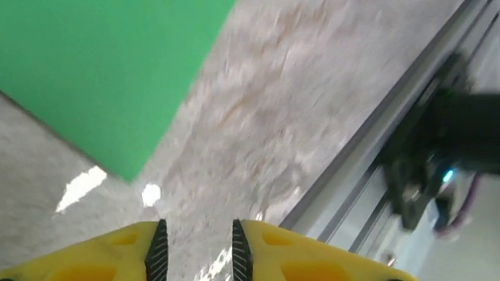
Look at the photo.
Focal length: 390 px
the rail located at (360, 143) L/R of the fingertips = right
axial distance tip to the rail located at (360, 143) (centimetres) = 14
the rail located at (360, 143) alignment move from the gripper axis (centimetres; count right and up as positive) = [10, -6]
